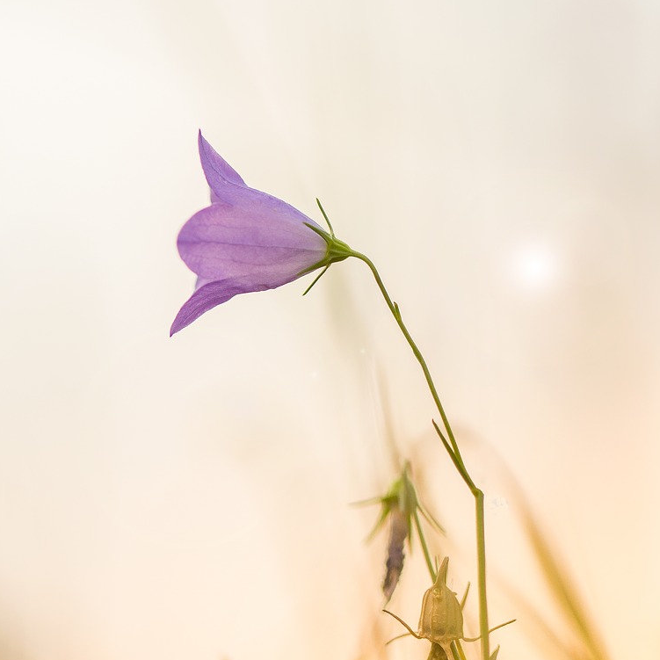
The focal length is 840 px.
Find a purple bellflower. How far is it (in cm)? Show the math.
Pixel: (247, 242)
Edge pixels: (179, 246), (345, 244)
Size in pixels = √((345 - 179)² + (246 - 244)²) = 166 px
True size ≈ 1.9 cm
Distance = focal length · true size / size in pixels = 840 · 1.9 / 166 = 9.6 cm
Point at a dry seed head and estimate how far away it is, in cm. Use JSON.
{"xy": [440, 611], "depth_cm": 8.0}
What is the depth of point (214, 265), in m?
0.09
